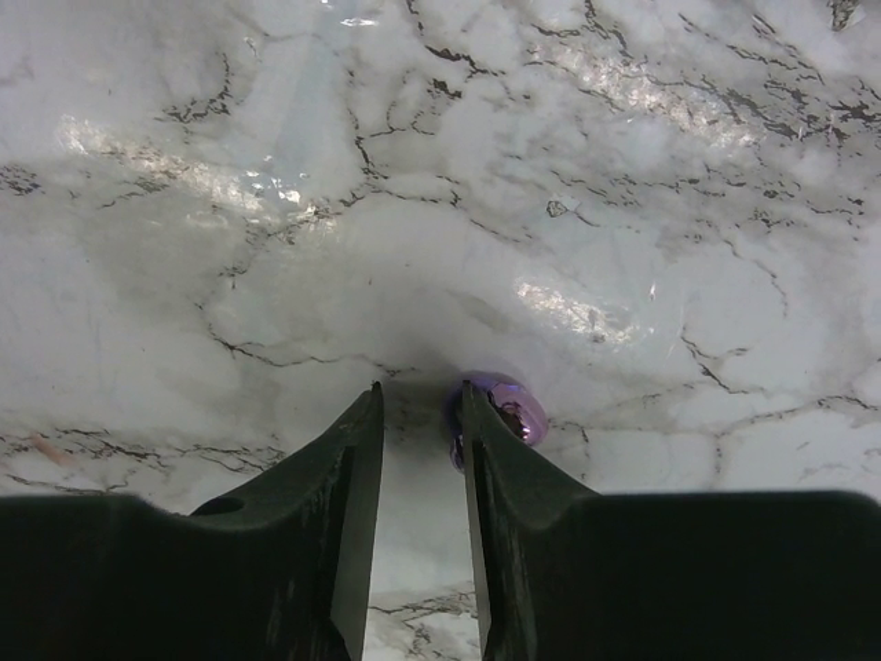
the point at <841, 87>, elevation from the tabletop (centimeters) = 0.0
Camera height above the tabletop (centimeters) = 12.8
